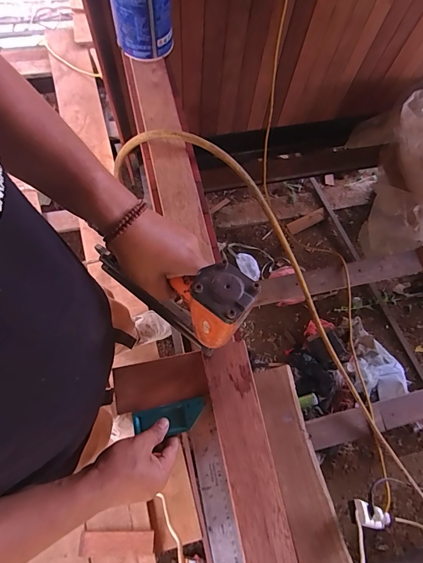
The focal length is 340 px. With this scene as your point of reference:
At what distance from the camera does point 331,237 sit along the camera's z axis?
2.193 meters

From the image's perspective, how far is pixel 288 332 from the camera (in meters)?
2.042

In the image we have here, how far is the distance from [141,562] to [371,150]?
1.667 meters

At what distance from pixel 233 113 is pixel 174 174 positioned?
0.897m

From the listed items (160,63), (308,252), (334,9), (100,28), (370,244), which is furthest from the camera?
(308,252)

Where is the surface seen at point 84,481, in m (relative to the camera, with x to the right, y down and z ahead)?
(-0.136, 0.215, 0.372)

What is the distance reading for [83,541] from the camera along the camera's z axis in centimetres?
102.7

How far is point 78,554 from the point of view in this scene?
3.341 feet

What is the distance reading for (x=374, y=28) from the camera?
1.043m

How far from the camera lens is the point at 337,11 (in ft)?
3.180

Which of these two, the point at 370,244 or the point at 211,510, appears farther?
the point at 370,244

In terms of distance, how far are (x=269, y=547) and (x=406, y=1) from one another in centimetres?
134.1

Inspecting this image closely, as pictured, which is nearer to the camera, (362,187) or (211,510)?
(211,510)

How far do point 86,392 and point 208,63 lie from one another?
1.101 metres

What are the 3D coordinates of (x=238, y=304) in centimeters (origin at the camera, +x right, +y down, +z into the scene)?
(2.7, 2.3, 33.6)

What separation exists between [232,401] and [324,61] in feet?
3.930

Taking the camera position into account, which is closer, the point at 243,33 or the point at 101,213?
the point at 101,213

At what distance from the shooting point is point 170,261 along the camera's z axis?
1.179ft

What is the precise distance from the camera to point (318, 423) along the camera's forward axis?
1.088 meters

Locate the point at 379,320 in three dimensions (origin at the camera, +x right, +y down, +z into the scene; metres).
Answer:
(1.009, 0.237, 2.023)

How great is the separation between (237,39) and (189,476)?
1.391 m

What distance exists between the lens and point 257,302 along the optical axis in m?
1.209

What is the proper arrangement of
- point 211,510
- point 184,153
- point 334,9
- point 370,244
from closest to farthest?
point 211,510 → point 184,153 → point 334,9 → point 370,244
